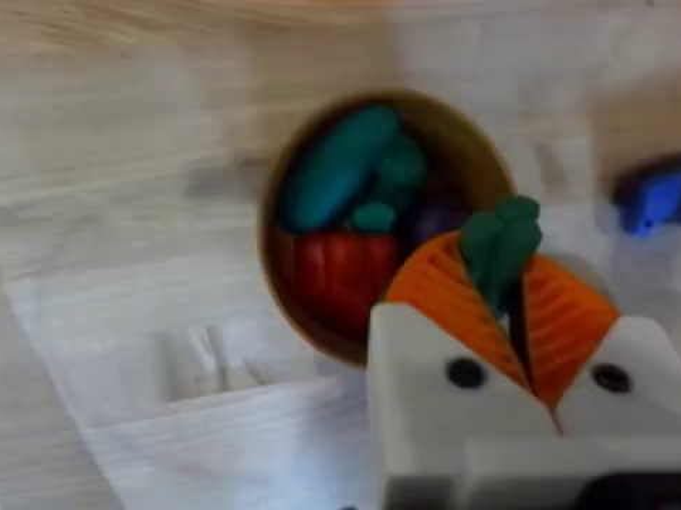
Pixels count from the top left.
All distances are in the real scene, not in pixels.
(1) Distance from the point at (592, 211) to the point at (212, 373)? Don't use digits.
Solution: Twelve inches.
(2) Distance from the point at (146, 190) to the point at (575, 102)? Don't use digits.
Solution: Thirteen inches.
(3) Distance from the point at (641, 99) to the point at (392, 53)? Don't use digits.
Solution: Eight inches.
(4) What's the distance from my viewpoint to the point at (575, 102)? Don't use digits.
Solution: Sixteen inches.
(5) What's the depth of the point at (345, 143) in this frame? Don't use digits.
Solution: Eleven inches.
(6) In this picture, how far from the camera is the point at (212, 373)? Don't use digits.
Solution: Fourteen inches.
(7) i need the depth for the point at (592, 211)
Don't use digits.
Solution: Fifteen inches.
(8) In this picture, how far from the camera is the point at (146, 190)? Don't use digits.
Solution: Fourteen inches.
